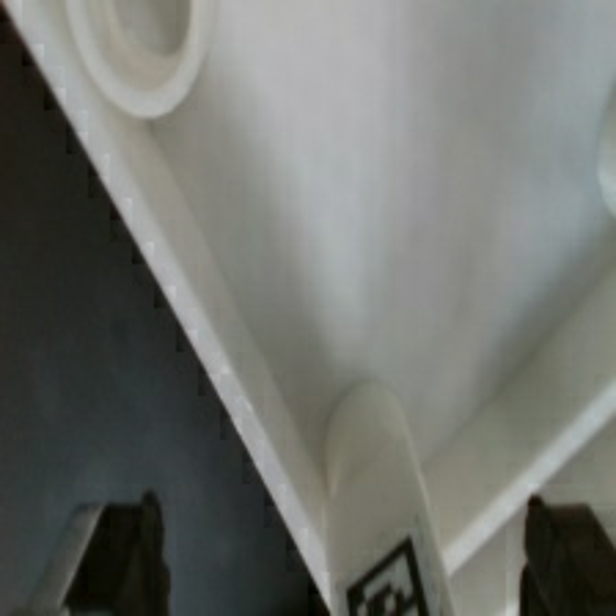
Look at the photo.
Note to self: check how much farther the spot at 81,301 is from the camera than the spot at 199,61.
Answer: 43 millimeters
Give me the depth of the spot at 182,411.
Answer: 165 millimeters
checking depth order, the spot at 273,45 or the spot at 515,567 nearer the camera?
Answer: the spot at 273,45
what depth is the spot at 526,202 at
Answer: 152 millimeters
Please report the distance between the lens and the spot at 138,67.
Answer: 119 millimeters
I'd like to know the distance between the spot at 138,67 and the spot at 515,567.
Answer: 164 millimeters
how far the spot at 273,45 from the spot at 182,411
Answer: 83 millimeters
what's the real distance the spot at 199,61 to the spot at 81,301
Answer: 75 millimeters
